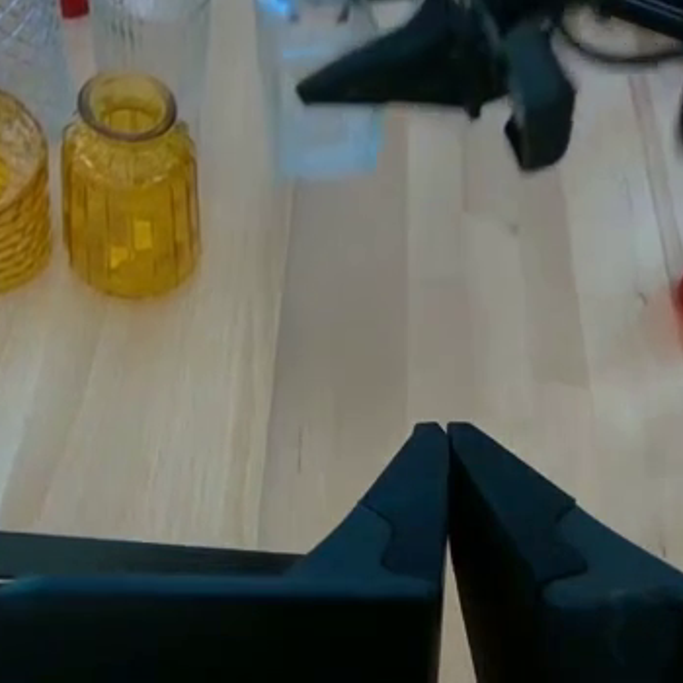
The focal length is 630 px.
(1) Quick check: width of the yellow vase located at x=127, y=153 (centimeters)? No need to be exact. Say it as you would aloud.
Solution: five centimetres
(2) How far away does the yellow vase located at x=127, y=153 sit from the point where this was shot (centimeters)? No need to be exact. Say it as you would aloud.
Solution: twenty-five centimetres
